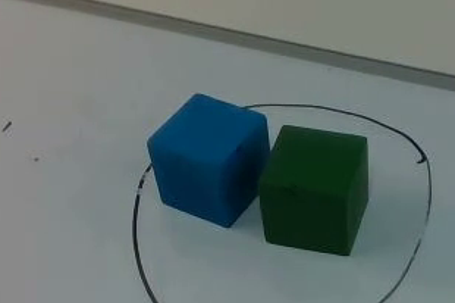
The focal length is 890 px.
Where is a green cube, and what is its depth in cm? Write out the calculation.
Position in the image: (317, 187)
Edges: (304, 248), (323, 129)
Size in the image = √((323 − 304)² + (248 − 129)²) = 121 px
True size ≈ 6.7 cm
Depth = focal length × true size ÷ size in the image = 890 × 6.7 ÷ 121 = 49.3 cm
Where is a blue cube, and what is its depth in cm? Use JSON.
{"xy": [209, 159], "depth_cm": 48.4}
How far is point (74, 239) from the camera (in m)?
0.52
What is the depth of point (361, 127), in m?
0.58
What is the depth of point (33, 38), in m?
0.66
